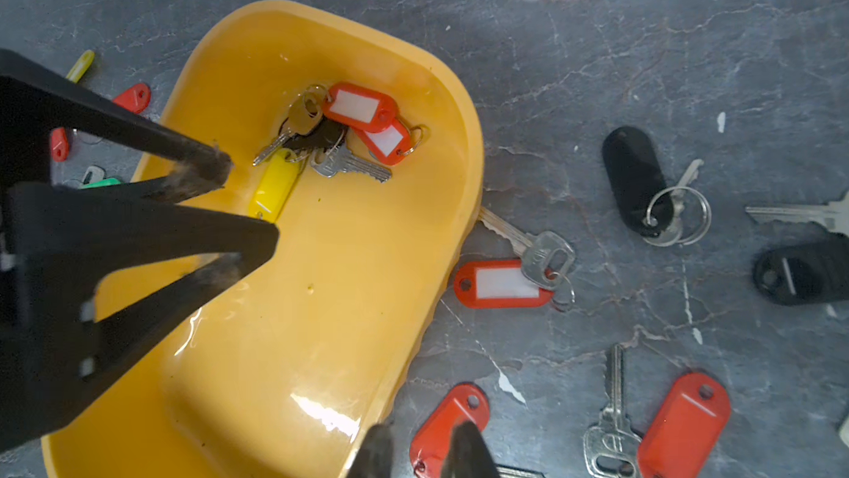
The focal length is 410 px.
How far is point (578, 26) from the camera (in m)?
0.215
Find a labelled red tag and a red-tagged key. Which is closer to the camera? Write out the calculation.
Labelled red tag: at (464, 404), depth ≈ 20.3 cm
Red-tagged key: at (692, 417), depth ≈ 17.2 cm
Depths: 17.2 < 20.3
Closer: red-tagged key
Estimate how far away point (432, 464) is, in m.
0.204
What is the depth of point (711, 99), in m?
0.191
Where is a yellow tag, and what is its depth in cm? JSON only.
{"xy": [281, 173], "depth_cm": 25.1}
